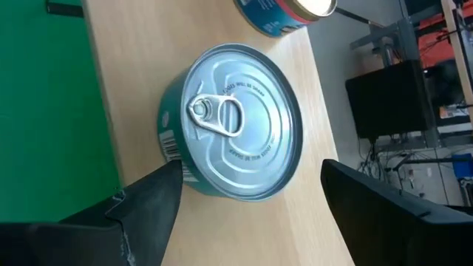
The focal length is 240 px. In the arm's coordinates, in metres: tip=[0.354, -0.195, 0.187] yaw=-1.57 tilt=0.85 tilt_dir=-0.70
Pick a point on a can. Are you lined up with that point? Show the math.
Can: pixel (230, 120)
Where the gripper would land, going straight down: (239, 174)
Error right in the picture: about -0.006 m
Error up in the picture: about 0.027 m
Picture right, in the arm's axes = (cos(yaw), sin(yaw)) = (cos(-1.57), sin(-1.57)) = (0.001, -1.000)
Picture up, in the arm's axes = (-sin(yaw), cos(yaw)) = (1.000, 0.001)
Move = error right * picture right + error up * picture up = -0.006 * (0.001, -1.000) + 0.027 * (1.000, 0.001) = (0.027, 0.006) m
Target = tip + move = (0.354, -0.195) + (0.027, 0.006) = (0.381, -0.189) m
Length of the move = sqrt(0.027^2 + 0.006^2) = 0.028 m
Lined up (within 0.02 m)? 0.028 >= 0.02, so no
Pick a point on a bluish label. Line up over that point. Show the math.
Bluish label: pixel (263, 11)
Where the gripper would land, going straight down: (239, 174)
Error right in the picture: about 0.029 m
Error up in the picture: about 0.118 m
Picture right, in the arm's axes = (cos(yaw), sin(yaw)) = (cos(-1.57), sin(-1.57)) = (0.001, -1.000)
Picture up, in the arm's axes = (-sin(yaw), cos(yaw)) = (1.000, 0.001)
Move = error right * picture right + error up * picture up = 0.029 * (0.001, -1.000) + 0.118 * (1.000, 0.001) = (0.118, -0.029) m
Target = tip + move = (0.354, -0.195) + (0.118, -0.029) = (0.472, -0.224) m
Length of the move = sqrt(0.118^2 + (-0.029)^2) = 0.122 m
Already lined up (within 0.02 m)? 0.122 >= 0.02, so no
